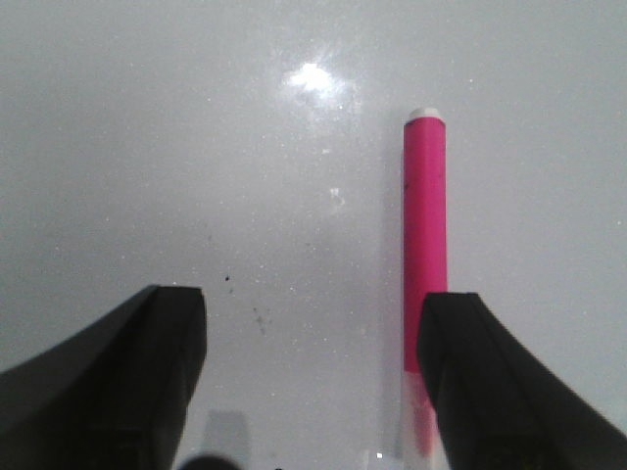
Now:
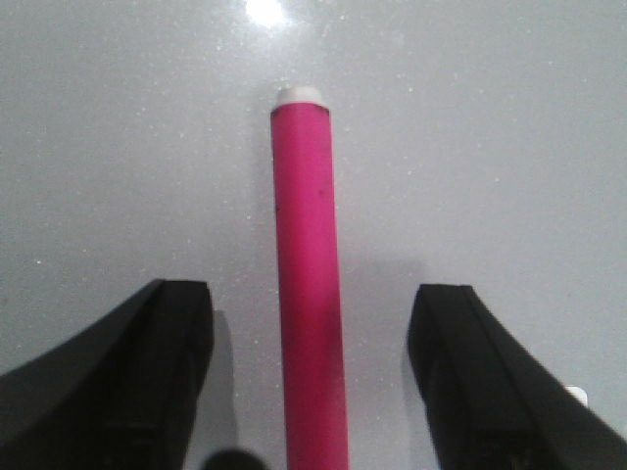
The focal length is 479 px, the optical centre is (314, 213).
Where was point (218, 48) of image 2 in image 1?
[363, 87]
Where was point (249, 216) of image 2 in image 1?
[376, 197]
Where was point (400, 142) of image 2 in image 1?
[484, 156]
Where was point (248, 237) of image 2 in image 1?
[375, 211]
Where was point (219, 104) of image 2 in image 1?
[361, 122]
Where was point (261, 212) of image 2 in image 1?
[385, 195]
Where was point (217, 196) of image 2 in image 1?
[355, 182]
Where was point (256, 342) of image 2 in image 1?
[376, 282]
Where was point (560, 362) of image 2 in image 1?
[596, 318]
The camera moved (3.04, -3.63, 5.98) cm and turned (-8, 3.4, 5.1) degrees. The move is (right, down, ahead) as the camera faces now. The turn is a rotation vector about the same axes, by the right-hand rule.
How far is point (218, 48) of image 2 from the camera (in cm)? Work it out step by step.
In image 1: (363, 87)
Lens distortion: small
Corrected for the turn = (363, 87) rotated by (8, -3.4, -5.1) degrees = (321, 10)
Disparity in x = 321 − 218 = 103 px
Pixels from centre = 321 − 314 = 7 px
Depth = (focal length × move right − pixels from centre × move ahead) / disparity = (479 × 3.04 − 7 × 5.98) / 103 = (1456.16 − 41.86) / 103 = 1414.3 / 103 = 13.7 cm
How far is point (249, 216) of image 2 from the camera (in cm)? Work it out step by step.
In image 1: (376, 197)
Lens distortion: small
Corrected for the turn = (376, 197) rotated by (8, -3.4, -5.1) degrees = (343, 125)
Disparity in x = 343 − 249 = 94 px
Pixels from centre = 343 − 314 = 29 px
Depth = (focal length × move right − pixels from centre × move ahead) / disparity = (479 × 3.04 − 29 × 5.98) / 94 = (1456.16 − 173.42) / 94 = 1282.74 / 94 = 13.6 cm
